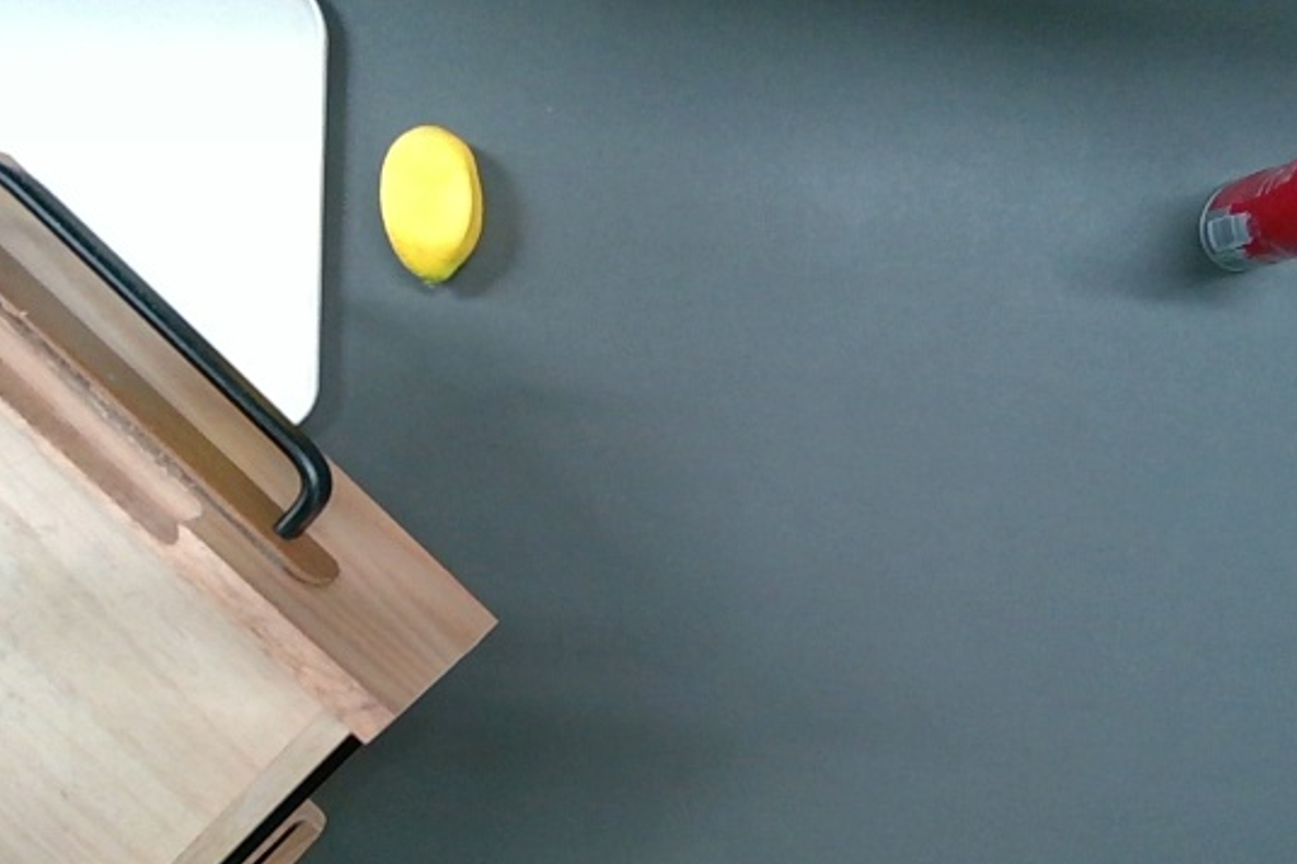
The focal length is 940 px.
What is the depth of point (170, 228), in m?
0.563
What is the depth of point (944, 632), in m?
0.614
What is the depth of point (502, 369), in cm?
58.1
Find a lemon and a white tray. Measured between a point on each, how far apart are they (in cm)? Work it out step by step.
Lemon: at (434, 197), depth ≈ 52.3 cm
White tray: at (163, 110), depth ≈ 54.9 cm
Difference across the image ≈ 18.1 cm
Depth difference = 54.9 − 52.3 = 2.6 cm
Total distance = √(difference across the image² + depth difference²) = √(18.1² + 2.6²) = 18.3 cm
